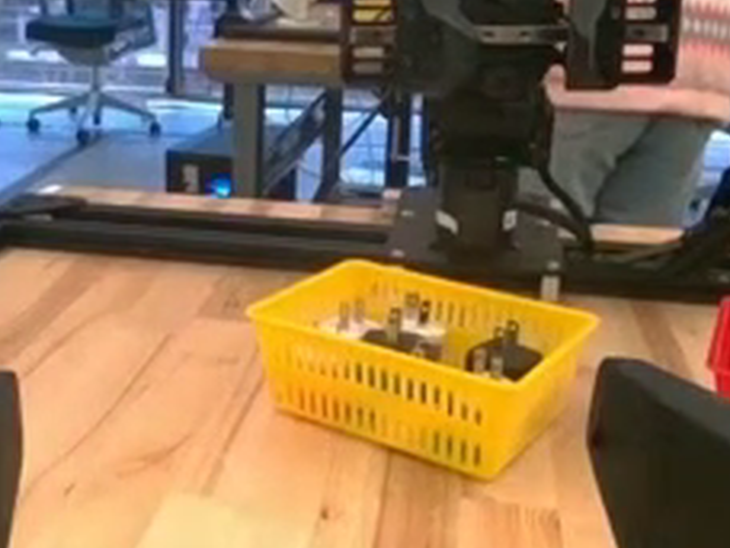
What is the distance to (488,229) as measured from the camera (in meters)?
0.756

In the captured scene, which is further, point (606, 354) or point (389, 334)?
point (606, 354)

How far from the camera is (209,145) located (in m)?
2.670

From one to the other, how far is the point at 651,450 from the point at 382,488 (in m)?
0.405

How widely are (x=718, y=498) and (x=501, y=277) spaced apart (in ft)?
2.187

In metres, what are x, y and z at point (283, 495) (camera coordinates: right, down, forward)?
(-0.039, 0.101, 0.482)

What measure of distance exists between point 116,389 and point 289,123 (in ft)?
6.694

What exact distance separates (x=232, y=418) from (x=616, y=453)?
45.9cm

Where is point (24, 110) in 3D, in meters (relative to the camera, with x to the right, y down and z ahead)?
(-1.592, -0.761, 4.650)

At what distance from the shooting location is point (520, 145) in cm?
73.3

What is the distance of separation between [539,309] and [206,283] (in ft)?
0.925

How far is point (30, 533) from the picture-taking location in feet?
1.433

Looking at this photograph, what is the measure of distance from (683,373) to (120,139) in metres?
3.987

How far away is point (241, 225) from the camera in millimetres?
837

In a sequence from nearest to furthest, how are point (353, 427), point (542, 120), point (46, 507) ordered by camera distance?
1. point (46, 507)
2. point (353, 427)
3. point (542, 120)

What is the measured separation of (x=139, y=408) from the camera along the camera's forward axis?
55.2 centimetres

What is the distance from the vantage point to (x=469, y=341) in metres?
0.574

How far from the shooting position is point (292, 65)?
6.796 feet

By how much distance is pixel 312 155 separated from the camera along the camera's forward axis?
2.816m

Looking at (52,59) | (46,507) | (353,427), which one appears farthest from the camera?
(52,59)

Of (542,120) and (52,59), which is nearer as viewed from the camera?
(542,120)

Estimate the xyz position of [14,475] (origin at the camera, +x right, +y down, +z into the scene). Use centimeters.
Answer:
(-3.5, 2.0, 10.0)
